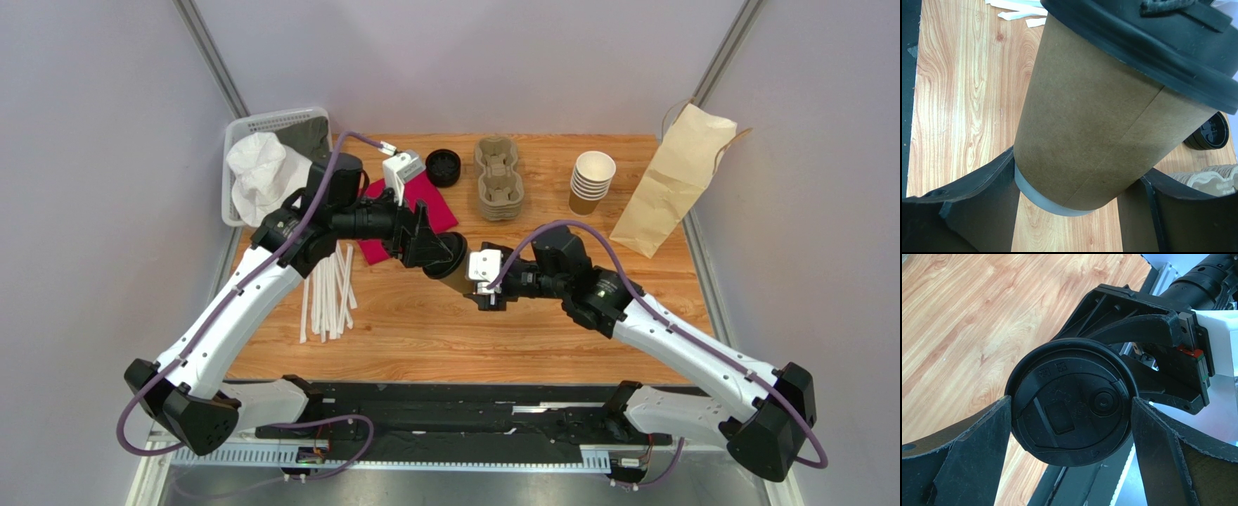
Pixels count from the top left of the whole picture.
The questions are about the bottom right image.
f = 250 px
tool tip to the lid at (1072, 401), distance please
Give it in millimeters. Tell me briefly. Approximately 3 millimetres.
